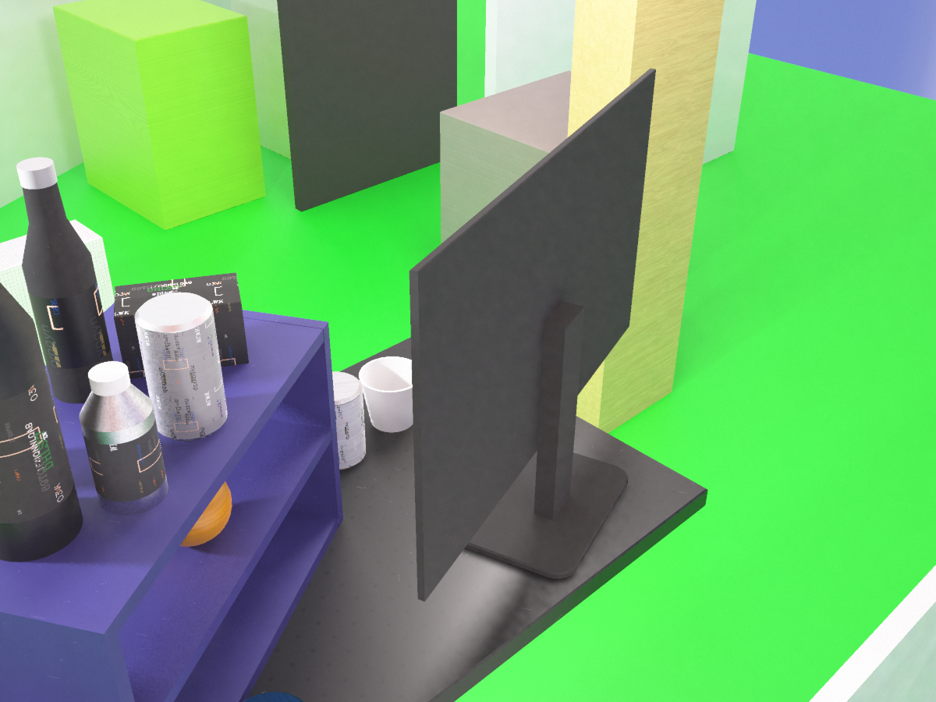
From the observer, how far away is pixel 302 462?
3.741ft

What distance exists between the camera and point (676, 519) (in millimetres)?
1305

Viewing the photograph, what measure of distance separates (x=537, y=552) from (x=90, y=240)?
69.11 inches

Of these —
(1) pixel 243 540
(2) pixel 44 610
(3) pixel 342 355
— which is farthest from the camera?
(3) pixel 342 355

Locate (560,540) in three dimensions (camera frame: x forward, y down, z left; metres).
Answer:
(1.239, 0.224, -0.109)

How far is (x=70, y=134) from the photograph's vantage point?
4183 mm

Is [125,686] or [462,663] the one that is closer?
[125,686]

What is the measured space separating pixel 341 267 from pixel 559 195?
2508 mm

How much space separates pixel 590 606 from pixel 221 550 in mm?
1360

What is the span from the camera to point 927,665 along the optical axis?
994 mm

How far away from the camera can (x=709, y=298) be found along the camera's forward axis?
11.053ft

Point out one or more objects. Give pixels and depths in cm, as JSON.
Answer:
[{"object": "bottle", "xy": [122, 442], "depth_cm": 83.1}]

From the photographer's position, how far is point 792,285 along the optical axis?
3443 mm

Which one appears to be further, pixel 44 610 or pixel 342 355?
pixel 342 355

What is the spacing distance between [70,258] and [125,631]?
0.335 meters

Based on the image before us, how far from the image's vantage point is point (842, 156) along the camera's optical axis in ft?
14.416

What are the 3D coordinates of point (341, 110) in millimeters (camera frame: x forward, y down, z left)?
(3836, -878, 462)

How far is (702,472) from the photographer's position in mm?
2624
